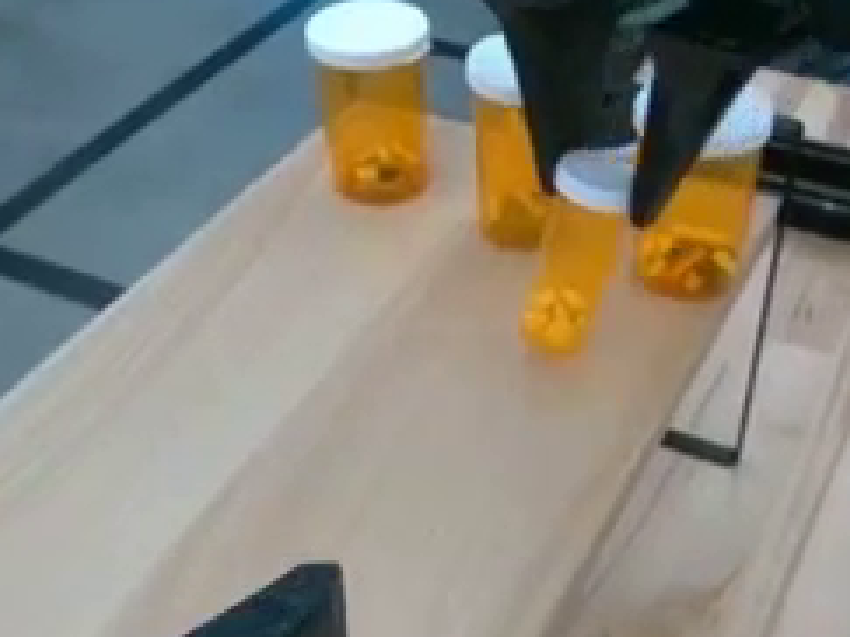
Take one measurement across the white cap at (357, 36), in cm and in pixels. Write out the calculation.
Actual size ~ 4.4 cm
Opposite edges: (306, 36), (428, 36)
Size in the image = 428 - 306 = 122 px
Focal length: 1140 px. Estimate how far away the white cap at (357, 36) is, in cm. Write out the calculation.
Distance from the camera = focal length * actual size / size in the image = 1140 * 4.4 / 122 = 41.1 cm
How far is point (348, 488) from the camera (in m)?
0.336
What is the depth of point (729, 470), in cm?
54.6
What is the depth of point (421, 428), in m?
0.355
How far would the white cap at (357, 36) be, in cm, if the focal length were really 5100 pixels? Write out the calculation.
Distance from the camera = focal length * actual size / size in the image = 5100 * 4.4 / 122 = 183.9 cm
